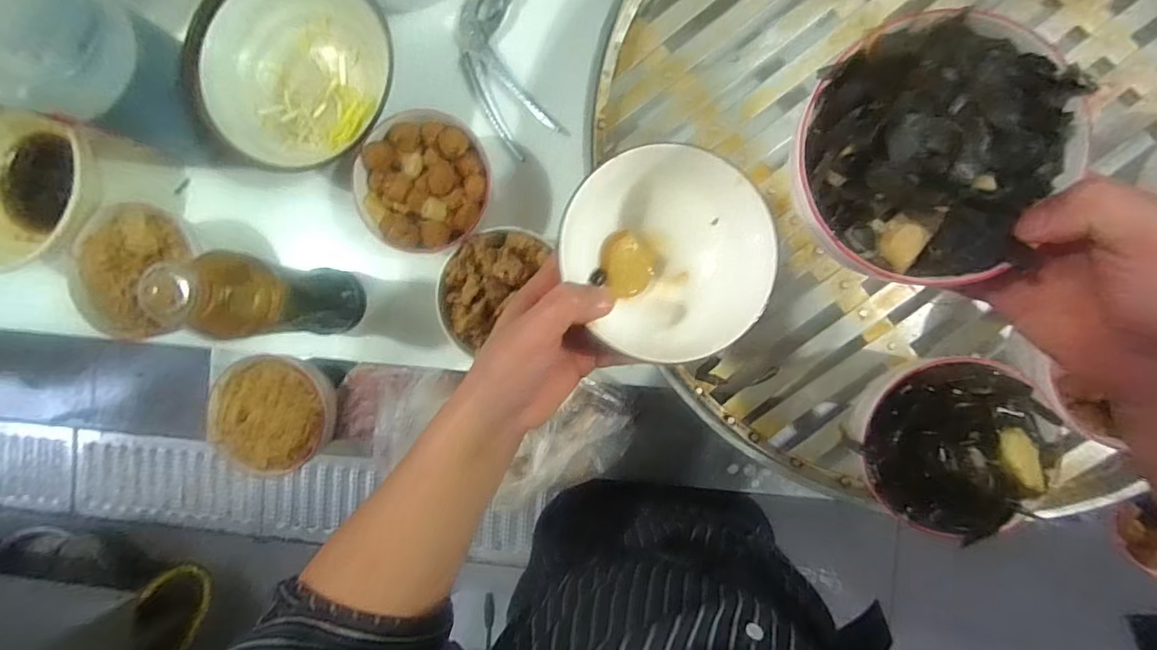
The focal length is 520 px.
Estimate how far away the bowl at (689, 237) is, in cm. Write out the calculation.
Edges: (556, 252), (779, 252)
Real size ≈ 14.9 cm
Size in the image = 779 - 556 = 223 px
Depth = focal length · real size / size in the image = 520 · 14.9 / 223 = 34.7 cm
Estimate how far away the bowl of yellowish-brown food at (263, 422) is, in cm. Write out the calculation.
Edges: (206, 415), (336, 415)
Real size ≈ 14.1 cm
Size in the image = 336 - 206 = 130 px
Depth = focal length · real size / size in the image = 520 · 14.1 / 130 = 56.4 cm
